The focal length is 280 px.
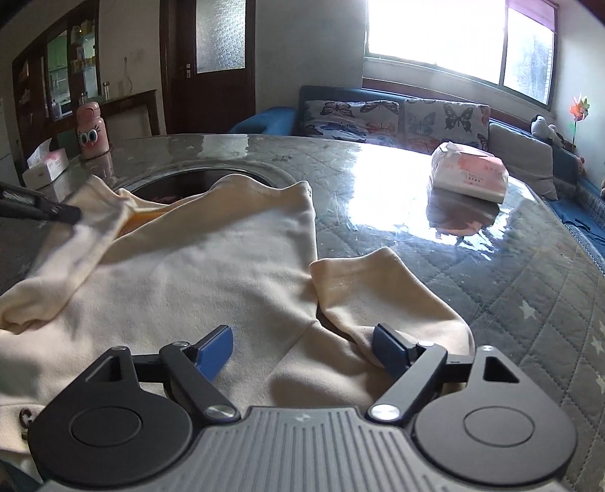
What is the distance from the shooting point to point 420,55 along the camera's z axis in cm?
187.6

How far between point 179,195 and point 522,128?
2651 millimetres

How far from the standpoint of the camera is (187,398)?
2.39 inches

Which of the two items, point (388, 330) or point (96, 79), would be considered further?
point (96, 79)

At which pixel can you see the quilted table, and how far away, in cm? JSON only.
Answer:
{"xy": [435, 242], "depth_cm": 26.1}

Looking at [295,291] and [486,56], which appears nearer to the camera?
[295,291]

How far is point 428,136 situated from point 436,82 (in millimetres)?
965

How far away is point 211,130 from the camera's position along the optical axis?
215.9 centimetres

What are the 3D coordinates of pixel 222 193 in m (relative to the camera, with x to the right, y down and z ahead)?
(-0.083, -0.072, 0.281)

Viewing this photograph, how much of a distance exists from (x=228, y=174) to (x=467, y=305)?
0.353m

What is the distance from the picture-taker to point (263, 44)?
1.548m

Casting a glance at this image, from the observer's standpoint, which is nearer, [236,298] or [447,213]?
[236,298]

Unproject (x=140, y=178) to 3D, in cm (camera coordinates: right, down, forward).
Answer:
(-26.7, -13.8, 39.3)

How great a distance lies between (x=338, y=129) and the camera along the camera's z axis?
155.2 cm

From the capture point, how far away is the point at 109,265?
217 mm

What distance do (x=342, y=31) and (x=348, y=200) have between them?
1869mm

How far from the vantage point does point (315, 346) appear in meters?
0.142

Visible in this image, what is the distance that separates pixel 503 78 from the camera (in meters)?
1.729
